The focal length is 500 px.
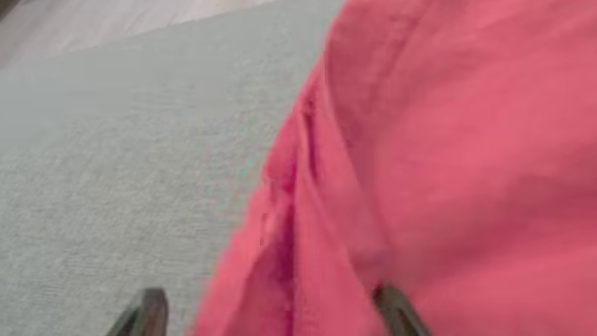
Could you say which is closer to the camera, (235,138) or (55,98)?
(235,138)

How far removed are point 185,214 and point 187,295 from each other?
0.129 ft

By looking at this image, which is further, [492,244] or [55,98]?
[55,98]

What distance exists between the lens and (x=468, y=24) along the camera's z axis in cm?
19.4

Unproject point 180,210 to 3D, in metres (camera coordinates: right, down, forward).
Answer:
(-0.046, 0.016, 0.192)

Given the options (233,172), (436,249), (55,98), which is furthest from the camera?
(55,98)

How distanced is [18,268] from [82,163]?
0.205 feet

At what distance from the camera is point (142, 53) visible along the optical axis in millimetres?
310

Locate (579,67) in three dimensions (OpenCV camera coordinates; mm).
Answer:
(82, -29, 160)

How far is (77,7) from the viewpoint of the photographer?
1.700 metres

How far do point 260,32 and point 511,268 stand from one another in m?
0.185

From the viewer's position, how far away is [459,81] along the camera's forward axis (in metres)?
0.179

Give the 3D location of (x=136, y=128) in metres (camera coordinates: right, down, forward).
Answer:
(-0.080, -0.019, 0.249)

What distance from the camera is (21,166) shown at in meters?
0.271

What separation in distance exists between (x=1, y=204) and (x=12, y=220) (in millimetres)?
24

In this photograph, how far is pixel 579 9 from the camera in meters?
0.182

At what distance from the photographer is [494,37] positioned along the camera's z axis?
0.612ft

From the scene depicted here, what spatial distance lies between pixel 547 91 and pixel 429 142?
0.036m

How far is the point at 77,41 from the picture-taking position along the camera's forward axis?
150.0 cm

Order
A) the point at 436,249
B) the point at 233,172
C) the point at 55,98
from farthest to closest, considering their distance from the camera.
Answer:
the point at 55,98
the point at 233,172
the point at 436,249

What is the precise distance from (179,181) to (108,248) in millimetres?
39

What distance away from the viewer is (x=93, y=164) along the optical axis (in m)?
0.242
